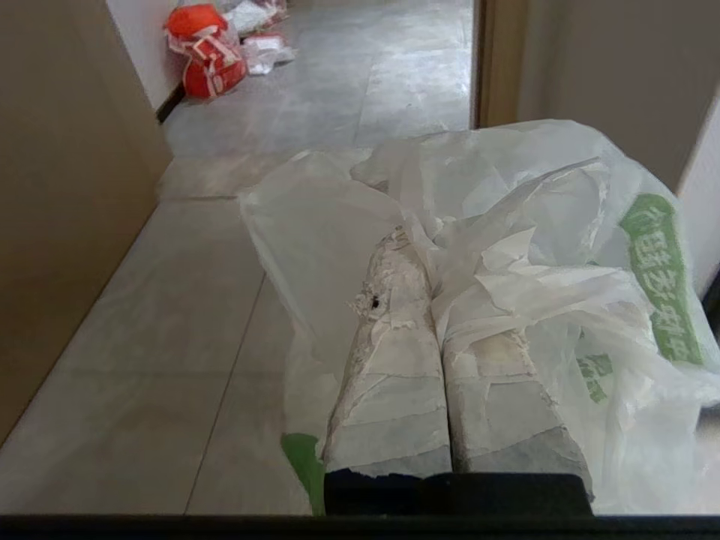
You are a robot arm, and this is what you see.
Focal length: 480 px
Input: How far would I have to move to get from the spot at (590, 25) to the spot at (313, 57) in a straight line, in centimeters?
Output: 160.8 cm.
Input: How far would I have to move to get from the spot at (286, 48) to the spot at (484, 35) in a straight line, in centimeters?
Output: 130.7 cm.
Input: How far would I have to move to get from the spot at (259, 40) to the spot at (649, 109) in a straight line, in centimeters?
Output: 190.3 cm.
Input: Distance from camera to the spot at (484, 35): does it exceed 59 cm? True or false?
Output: True.
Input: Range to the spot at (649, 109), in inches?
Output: 23.7 in.
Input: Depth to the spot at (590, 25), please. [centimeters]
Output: 79.3 cm.
